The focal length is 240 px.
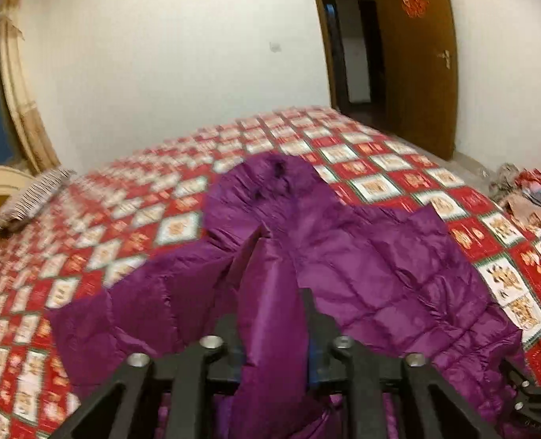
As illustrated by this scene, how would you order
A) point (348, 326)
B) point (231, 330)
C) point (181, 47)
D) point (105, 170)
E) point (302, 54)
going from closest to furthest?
point (231, 330) < point (348, 326) < point (105, 170) < point (181, 47) < point (302, 54)

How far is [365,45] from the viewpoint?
9.998ft

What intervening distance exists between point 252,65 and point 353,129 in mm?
1455

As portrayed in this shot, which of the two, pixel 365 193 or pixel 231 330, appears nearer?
pixel 231 330

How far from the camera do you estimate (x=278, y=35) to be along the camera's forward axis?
163.1 cm

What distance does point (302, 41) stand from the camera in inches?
66.68

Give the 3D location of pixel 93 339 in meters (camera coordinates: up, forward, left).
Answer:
(-0.151, 0.224, 0.230)

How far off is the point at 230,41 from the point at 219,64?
227mm

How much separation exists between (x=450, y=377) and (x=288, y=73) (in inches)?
86.95

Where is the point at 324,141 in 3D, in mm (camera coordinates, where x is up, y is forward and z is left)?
(233, 686, -159)

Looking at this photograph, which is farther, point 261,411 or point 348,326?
point 348,326

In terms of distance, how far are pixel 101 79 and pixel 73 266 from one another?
1920 millimetres

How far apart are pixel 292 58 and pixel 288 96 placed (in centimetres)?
36.0

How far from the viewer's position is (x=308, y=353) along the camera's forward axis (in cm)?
7.6

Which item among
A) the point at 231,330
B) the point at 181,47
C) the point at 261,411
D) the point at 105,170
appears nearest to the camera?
the point at 261,411

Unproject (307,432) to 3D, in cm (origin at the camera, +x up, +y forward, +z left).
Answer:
(-16.8, 13.6, -2.9)

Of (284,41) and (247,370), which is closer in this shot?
(247,370)

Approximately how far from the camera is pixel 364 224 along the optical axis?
331 millimetres

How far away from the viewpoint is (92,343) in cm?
22.0

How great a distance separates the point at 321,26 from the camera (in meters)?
1.63

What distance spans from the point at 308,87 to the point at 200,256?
2.08 meters

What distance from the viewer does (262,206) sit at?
41.5 centimetres

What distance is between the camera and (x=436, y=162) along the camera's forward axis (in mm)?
1773
